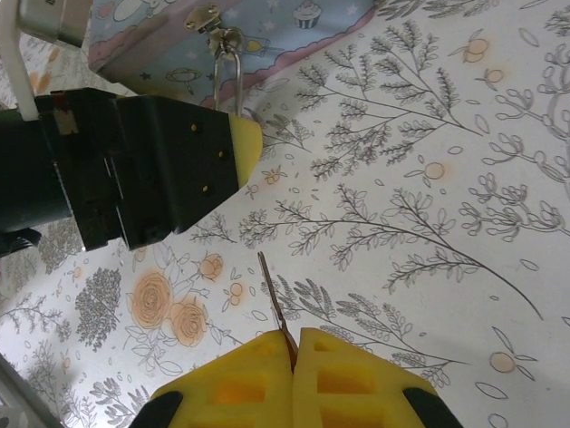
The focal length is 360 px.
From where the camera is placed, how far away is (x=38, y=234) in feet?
0.613

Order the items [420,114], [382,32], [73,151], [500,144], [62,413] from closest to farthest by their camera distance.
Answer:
[73,151] < [500,144] < [420,114] < [382,32] < [62,413]

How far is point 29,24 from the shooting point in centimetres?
13.9

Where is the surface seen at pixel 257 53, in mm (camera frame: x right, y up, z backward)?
(-17, 101, -223)

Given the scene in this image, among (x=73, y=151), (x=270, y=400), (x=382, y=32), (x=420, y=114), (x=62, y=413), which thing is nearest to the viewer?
(x=270, y=400)

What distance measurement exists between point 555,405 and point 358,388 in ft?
0.364

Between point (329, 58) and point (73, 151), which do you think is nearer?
point (73, 151)

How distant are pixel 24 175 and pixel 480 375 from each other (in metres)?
0.209

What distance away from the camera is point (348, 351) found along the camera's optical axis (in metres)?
0.078

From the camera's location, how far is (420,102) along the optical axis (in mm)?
188

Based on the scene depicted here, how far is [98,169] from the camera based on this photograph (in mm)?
147

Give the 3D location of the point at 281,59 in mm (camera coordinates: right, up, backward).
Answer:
(-2, 101, -231)

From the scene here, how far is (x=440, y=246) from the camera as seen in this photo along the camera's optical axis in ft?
0.543

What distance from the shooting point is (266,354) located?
0.257 ft

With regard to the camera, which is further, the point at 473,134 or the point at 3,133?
the point at 473,134

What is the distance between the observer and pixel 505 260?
0.151 metres

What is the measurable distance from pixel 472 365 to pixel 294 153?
0.477ft

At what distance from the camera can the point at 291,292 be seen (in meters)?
0.198

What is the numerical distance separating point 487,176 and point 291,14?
0.137 meters

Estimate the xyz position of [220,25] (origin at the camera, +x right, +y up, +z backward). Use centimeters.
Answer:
(-3.6, 10.6, -19.9)

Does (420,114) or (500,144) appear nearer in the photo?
(500,144)

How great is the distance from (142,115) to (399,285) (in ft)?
0.451

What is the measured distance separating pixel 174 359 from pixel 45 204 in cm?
12.5
